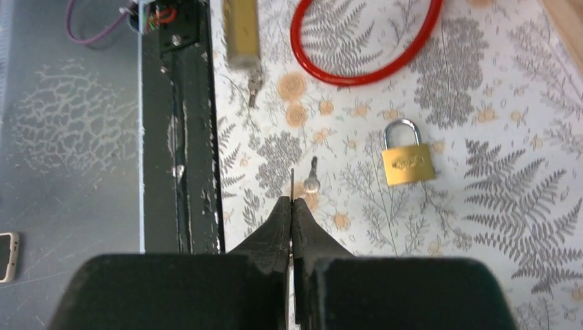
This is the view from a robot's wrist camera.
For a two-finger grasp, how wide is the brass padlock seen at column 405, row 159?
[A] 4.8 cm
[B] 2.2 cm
[A]

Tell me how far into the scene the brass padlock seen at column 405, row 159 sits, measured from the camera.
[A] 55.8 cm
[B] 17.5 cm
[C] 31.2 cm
[C]

